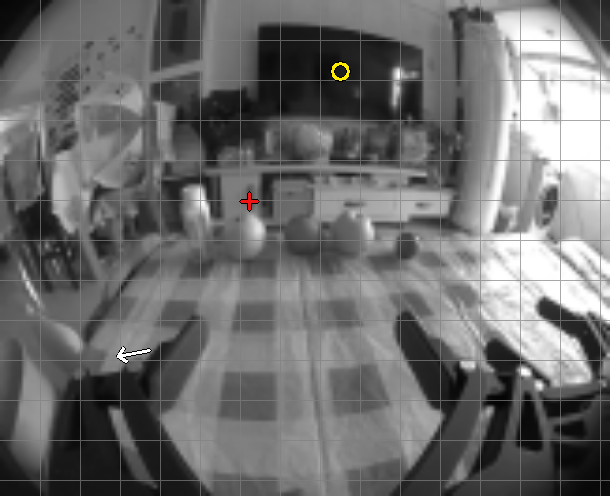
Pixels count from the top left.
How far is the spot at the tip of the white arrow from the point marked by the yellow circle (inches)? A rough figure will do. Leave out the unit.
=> 69
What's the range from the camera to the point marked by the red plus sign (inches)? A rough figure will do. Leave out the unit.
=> 54
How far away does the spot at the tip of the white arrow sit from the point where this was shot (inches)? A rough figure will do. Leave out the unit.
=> 8
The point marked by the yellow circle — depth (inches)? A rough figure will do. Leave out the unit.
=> 48
